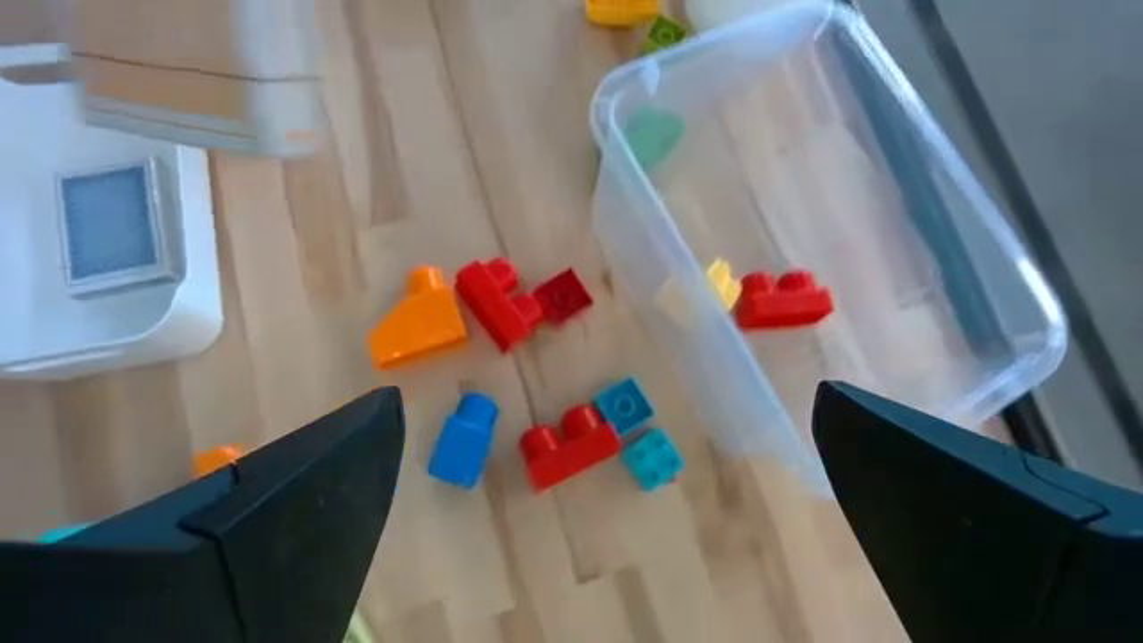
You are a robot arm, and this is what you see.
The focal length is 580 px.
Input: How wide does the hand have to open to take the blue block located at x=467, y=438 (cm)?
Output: About 3.4cm.
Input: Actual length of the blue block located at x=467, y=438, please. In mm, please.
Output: About 59mm.
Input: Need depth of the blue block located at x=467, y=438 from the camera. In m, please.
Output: About 0.373m.
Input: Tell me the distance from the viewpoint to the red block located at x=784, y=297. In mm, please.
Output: About 424mm.
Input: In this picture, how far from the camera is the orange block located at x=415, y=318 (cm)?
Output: About 38.9cm.
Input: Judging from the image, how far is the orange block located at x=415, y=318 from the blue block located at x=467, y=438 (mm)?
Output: About 87mm.
